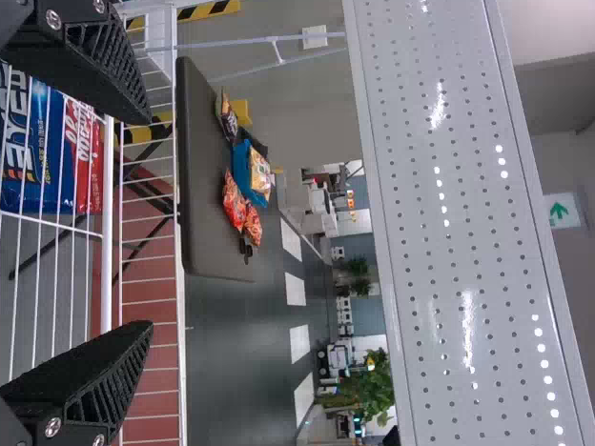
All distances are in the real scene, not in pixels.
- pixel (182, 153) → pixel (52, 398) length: 120.0 cm
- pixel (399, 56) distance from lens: 47.2 cm
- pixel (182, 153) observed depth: 122.7 cm
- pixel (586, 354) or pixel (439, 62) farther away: pixel (586, 354)
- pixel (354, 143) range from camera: 222.8 cm
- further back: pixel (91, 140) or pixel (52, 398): pixel (91, 140)
